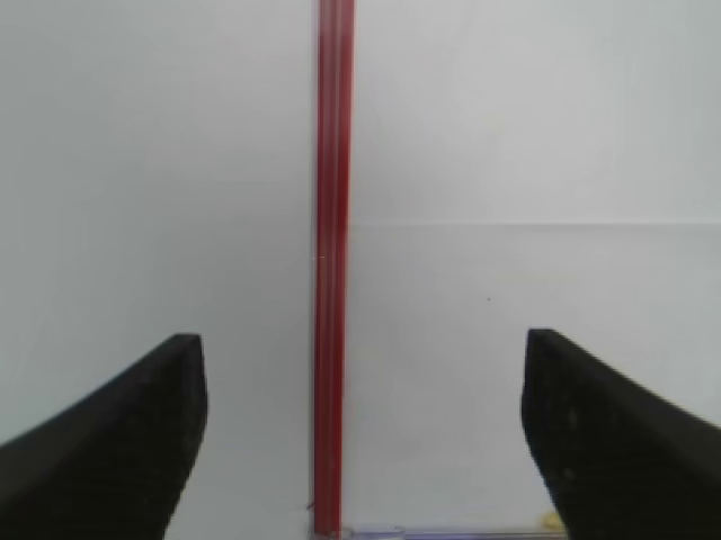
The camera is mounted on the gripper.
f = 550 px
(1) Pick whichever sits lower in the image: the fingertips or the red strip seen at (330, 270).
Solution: the fingertips
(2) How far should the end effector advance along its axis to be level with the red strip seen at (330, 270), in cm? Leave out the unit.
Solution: 7.3
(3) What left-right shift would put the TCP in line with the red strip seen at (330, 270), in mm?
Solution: left: 11
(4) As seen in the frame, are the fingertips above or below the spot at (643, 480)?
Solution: above
